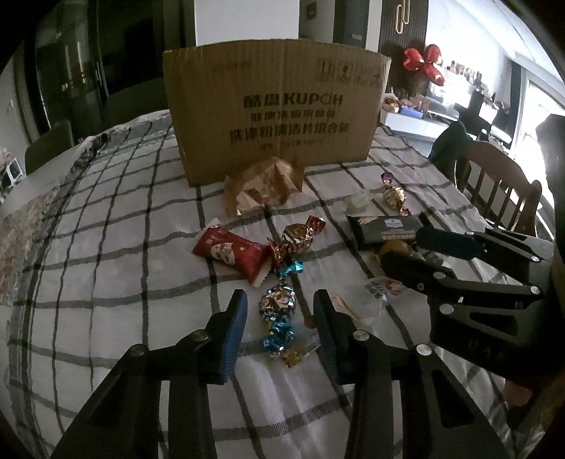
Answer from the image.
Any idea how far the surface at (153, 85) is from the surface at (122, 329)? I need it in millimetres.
Estimated: 703 millimetres.
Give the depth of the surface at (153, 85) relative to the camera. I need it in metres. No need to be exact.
It's roughly 0.46 metres from the lens.
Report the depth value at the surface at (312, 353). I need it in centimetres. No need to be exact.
About 12 centimetres from the camera.
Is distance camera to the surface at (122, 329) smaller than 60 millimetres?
No
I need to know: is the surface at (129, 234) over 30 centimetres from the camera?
No
